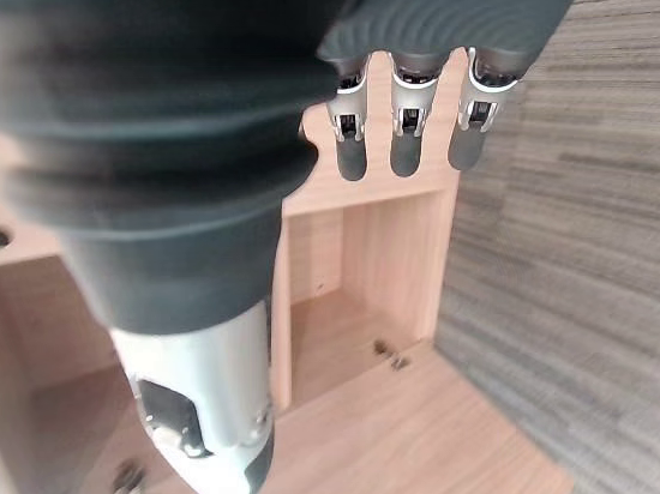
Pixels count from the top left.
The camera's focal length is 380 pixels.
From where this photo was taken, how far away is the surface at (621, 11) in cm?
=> 51.5
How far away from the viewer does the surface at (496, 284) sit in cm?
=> 72.6
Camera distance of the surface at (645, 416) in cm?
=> 56.3
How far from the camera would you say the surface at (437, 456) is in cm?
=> 58.4
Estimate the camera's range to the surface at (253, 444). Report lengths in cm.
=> 8.5
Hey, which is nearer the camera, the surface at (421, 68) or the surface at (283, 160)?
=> surface at (283, 160)
